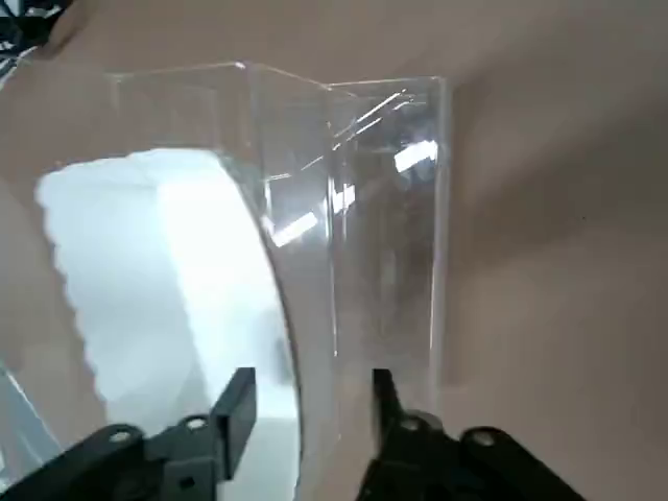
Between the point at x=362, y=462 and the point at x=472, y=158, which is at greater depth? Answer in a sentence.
For the point at x=362, y=462 versus the point at x=472, y=158, the deeper object is the point at x=362, y=462.
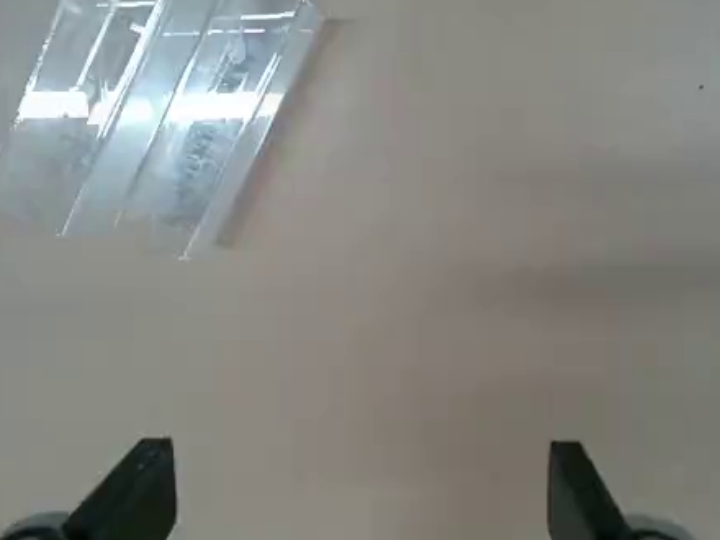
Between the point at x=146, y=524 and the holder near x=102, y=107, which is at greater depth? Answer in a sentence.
For the point at x=146, y=524 versus the holder near x=102, y=107, the deeper object is the holder near x=102, y=107.
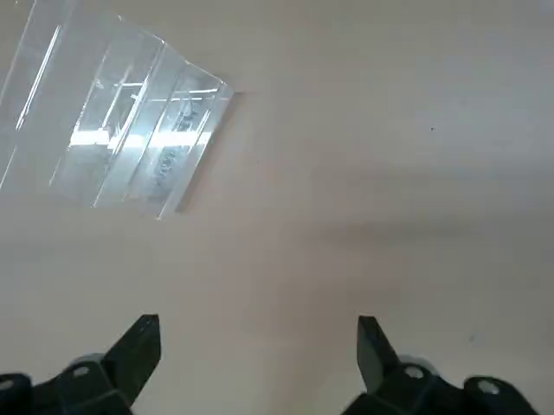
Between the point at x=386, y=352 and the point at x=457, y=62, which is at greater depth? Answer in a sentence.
For the point at x=386, y=352 versus the point at x=457, y=62, the deeper object is the point at x=457, y=62.
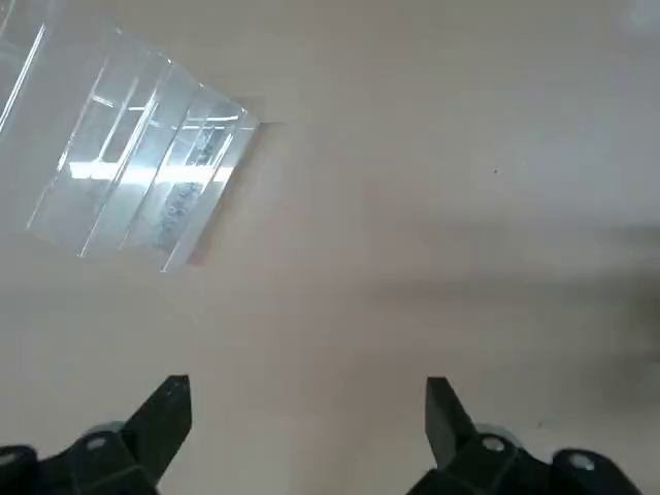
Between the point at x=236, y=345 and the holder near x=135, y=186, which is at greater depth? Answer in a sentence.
For the point at x=236, y=345 versus the holder near x=135, y=186, the deeper object is the point at x=236, y=345.
